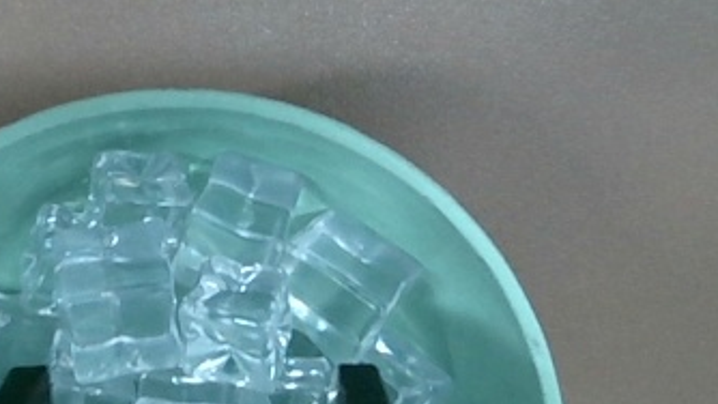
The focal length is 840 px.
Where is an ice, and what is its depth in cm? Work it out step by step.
Location: (351, 273)
Endpoints: (306, 331), (372, 231)
Apparent size = sqrt((372 - 306)^2 + (331 - 231)^2) = 120 px
Actual size: about 2.4 cm
Depth = focal length * actual size / apparent size = 840 * 2.4 / 120 = 16.8 cm
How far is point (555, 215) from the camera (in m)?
0.194
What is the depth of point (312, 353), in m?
0.166
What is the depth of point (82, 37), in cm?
19.0
